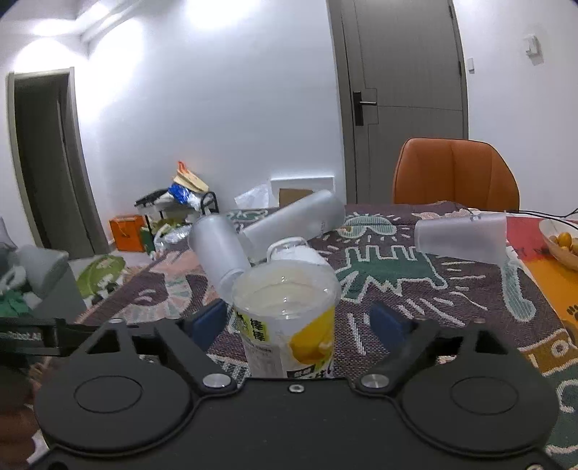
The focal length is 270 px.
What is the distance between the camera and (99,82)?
1.717m

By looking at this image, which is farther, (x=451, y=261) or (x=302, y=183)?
(x=302, y=183)

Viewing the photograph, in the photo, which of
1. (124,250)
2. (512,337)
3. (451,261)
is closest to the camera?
(512,337)

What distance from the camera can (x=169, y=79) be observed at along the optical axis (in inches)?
65.61

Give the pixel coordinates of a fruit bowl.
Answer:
(560, 239)

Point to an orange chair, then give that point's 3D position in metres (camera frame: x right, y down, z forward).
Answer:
(455,174), at (0.543, -0.222, 0.782)

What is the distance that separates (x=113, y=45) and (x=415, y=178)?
270.9cm

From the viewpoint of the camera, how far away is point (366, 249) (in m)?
0.438

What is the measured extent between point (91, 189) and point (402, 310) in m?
2.853

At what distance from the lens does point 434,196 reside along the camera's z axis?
2.567 ft

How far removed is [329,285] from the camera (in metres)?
0.154

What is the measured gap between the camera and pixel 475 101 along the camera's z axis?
1.250m

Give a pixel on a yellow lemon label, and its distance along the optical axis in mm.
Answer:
(314,341), 143 mm

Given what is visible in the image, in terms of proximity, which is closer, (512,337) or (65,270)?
(512,337)

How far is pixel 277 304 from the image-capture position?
139mm

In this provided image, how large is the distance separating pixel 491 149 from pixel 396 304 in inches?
31.42

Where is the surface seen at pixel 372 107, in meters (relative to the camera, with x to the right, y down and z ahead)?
(0.495, -0.853, 1.543)

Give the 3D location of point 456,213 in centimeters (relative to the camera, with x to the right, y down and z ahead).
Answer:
(35.7, -5.7, 52.2)

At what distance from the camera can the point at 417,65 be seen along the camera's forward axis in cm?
134.9

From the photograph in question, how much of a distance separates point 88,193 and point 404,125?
2799mm
